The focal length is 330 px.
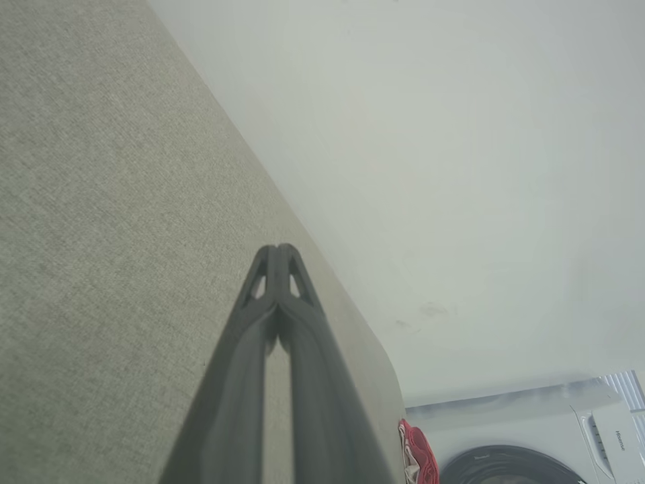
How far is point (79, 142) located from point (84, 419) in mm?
148

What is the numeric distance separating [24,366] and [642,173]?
93.7cm

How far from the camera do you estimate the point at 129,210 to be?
0.631 ft

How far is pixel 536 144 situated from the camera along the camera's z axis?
63.2 cm

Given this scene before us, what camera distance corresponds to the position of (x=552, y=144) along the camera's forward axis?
629 mm

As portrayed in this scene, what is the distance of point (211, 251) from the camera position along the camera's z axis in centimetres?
25.1

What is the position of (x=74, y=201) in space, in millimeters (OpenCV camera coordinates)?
(-133, -22, 162)

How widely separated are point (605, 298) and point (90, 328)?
1118 mm

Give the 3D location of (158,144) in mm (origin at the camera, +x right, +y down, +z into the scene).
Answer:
(-124, -74, 235)

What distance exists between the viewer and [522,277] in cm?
85.1

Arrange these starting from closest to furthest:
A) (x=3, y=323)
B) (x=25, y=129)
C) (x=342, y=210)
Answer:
(x=3, y=323) < (x=25, y=129) < (x=342, y=210)

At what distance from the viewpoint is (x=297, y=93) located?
575mm

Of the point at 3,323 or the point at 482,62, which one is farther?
the point at 482,62

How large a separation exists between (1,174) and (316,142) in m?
0.543

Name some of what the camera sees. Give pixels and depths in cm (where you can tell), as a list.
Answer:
- garment (416, 455): 57.4 cm
- white washing machine (539, 437)

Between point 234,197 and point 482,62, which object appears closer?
point 234,197

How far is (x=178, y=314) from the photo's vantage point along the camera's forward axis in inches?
8.05

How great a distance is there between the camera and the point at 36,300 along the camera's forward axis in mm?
135
